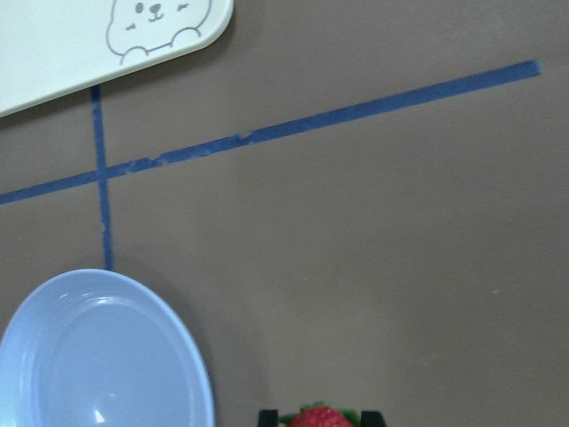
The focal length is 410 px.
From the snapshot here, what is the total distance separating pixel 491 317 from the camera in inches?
9.30

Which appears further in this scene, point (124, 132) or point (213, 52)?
point (124, 132)

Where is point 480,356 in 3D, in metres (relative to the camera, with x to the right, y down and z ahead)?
(0.112, 0.083, 0.236)

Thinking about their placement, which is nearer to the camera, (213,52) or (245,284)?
(245,284)

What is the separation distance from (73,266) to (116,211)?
6.3 cm

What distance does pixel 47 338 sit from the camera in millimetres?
337

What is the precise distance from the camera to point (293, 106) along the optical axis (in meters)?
0.290

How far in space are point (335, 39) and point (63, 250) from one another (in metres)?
0.280

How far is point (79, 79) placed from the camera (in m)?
0.357

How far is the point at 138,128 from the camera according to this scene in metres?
0.336

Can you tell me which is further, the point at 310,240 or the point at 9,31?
the point at 9,31

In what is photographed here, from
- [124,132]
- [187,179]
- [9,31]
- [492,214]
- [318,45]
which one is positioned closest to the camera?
[492,214]

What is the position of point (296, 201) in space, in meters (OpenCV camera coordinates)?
(0.007, -0.007, 0.283)

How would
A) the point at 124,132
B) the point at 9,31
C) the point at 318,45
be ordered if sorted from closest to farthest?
the point at 318,45 < the point at 124,132 < the point at 9,31

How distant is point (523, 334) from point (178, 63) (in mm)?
304

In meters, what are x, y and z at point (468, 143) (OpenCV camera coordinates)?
(0.110, -0.041, 0.249)

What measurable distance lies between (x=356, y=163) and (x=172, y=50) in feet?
0.557

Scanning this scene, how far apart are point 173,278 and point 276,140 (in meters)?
0.129

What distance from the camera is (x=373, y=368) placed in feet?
0.838

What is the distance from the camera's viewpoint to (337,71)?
281mm

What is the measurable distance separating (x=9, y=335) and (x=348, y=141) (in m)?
0.309

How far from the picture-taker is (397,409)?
249 mm

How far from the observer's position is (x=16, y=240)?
37.3cm
